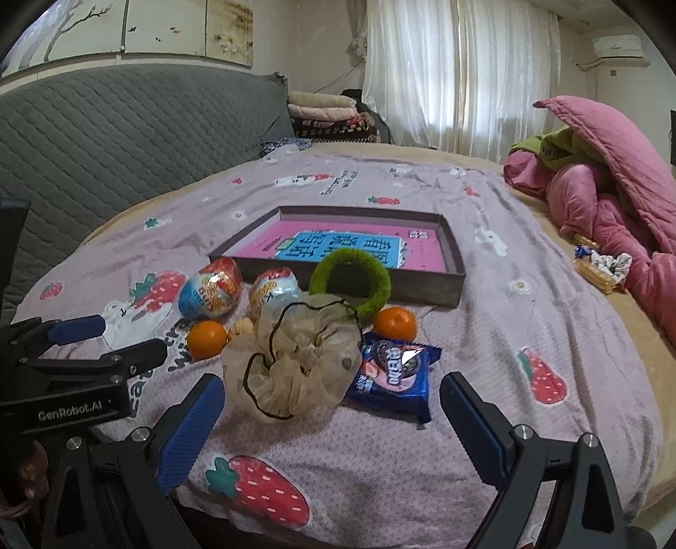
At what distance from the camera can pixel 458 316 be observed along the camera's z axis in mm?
261

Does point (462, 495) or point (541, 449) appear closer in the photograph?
point (541, 449)

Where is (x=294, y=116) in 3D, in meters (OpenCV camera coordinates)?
(-0.330, -1.232, 1.836)

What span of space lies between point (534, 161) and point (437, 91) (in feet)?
6.775

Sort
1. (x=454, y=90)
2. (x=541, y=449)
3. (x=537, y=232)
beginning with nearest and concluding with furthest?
(x=541, y=449)
(x=537, y=232)
(x=454, y=90)

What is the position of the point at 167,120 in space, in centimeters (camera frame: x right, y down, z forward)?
(-63.3, -60.0, 76.0)

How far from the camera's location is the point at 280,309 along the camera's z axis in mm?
193

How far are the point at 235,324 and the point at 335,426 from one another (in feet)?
0.414

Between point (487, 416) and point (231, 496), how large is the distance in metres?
0.170

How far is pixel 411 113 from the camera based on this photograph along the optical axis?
7.867 ft

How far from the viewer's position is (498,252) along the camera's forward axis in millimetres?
390

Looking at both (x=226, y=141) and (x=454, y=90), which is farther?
(x=454, y=90)

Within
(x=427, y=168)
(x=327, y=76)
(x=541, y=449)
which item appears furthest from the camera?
(x=327, y=76)

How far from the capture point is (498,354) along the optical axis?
20.5 cm

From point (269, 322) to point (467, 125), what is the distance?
3.002 meters

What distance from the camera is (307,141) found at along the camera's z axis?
166.4 cm

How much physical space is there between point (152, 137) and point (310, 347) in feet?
3.235

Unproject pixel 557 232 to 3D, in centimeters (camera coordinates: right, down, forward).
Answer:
(54.7, -11.8, 51.5)

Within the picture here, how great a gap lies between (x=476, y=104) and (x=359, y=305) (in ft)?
9.794

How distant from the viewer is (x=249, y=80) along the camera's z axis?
128.1 centimetres

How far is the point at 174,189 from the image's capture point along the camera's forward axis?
0.848 m

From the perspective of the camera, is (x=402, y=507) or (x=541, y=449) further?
(x=402, y=507)

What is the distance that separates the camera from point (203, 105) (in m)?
0.941
